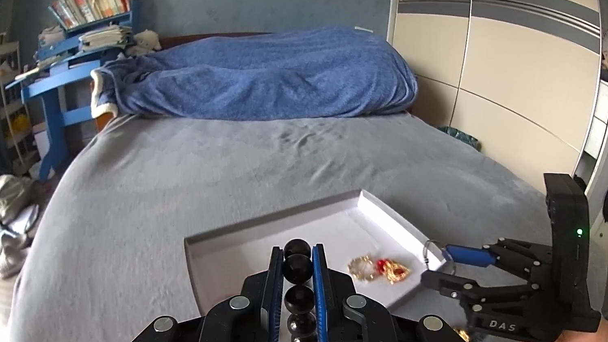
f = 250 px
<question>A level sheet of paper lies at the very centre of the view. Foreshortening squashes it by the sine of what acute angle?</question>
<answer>About 27°.</answer>
